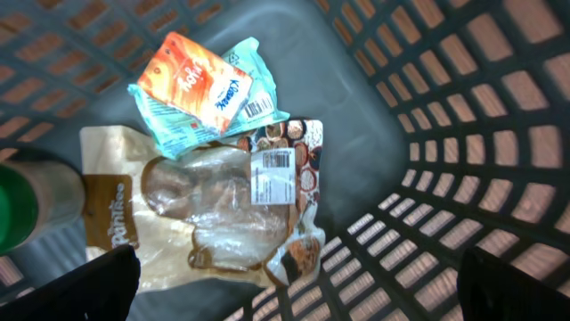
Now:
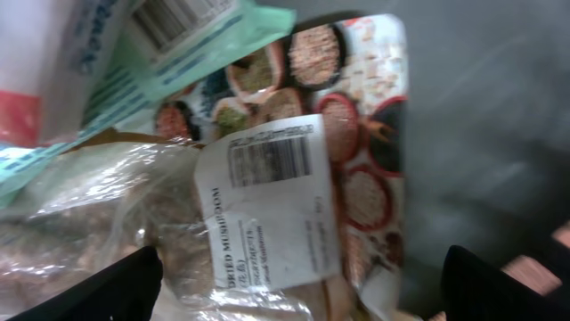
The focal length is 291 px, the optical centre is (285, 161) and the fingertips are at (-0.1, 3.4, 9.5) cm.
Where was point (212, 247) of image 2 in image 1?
[251, 187]
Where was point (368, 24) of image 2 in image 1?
[312, 122]
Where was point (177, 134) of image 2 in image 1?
[244, 147]
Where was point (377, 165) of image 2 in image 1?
[312, 167]
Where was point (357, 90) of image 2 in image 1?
[307, 142]
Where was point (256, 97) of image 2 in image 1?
[273, 139]
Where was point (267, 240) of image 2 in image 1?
[272, 186]
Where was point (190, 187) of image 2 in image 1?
[245, 165]
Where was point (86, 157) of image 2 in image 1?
[209, 150]
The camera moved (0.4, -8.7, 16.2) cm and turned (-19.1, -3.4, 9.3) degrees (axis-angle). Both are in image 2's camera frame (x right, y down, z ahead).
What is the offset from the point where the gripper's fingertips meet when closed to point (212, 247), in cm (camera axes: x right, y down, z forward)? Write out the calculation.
In image 1: (251, 187)
Lens distortion: small
With the camera's turn undone = (251, 187) rotated by (19.1, 3.4, -9.3) degrees = (265, 93)
Disparity in y = 93 - 247 = -154 px
Pixels from centre = 93 - 161 = -68 px
Depth = (focal length · move down - pixels from centre · move ahead) / disparity = (291 · (-8.7) - (-68) · 16.2) / (-154) = (-2531.7 - (-1101.6)) / (-154) = -1430.1 / (-154) = 9.3 cm
Right of the camera = (x - centre x) · depth / focal length = (212 - 285) · 9.3 / 291 = -2.3 cm
Down from the camera = (y - centre y) · depth / focal length = (247 - 161) · 9.3 / 291 = 2.7 cm
Offset = (right, down, depth) - fingertips = (-2.3, 2.7, 9.3) - (-0.1, 3.4, 9.5) = (-2.2, -0.7, -0.2) cm
Would closing now pinch that exact spot? maybe
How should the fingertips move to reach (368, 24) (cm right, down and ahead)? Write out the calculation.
In image 1: (312, 122)
Lens distortion: small
With the camera's turn undone = (312, 122) rotated by (19.1, 3.4, -9.3) degrees = (318, 8)
Disparity in x = 318 - 368 = -50 px
Pixels from centre = 318 - 285 = 33 px
Depth = (focal length · move right - pixels from centre · move ahead) / disparity = (291 · 0.4 - 33 · 16.2) / (-50) = (116.4 - 534.6) / (-50) = -418.2 / (-50) = 8.4 cm
Right of the camera = (x - centre x) · depth / focal length = (368 - 285) · 8.4 / 291 = 2.4 cm
Down from the camera = (y - centre y) · depth / focal length = (24 - 161) · 8.4 / 291 = -4.0 cm
Offset = (right, down, depth) - fingertips = (2.4, -4.0, 8.4) - (-0.1, 3.4, 9.5) = (2.5, -7.4, -1.1) cm
Would closing now pinch that exact spot? no
